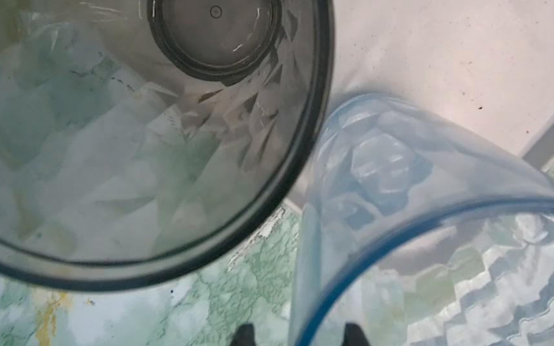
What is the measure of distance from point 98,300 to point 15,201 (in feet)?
0.612

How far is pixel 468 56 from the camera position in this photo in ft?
0.653

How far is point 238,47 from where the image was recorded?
0.202m

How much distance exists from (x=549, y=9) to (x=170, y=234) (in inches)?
7.80

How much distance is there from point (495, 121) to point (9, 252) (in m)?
0.206

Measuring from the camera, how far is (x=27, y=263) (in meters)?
0.082

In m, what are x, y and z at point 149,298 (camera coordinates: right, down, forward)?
(-0.069, 0.062, 0.256)

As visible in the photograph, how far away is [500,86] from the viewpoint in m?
0.204

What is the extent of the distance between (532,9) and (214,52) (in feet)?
0.496

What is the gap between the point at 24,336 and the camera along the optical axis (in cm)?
26.7

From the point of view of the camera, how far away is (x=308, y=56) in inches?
2.65

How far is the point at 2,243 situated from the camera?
82mm

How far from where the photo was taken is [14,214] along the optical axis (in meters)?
0.086

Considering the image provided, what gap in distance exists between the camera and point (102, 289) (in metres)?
0.084

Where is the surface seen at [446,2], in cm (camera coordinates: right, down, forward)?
(8.0, -7.5, 19.1)

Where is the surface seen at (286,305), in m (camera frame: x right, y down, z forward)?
(0.007, 0.066, 0.255)
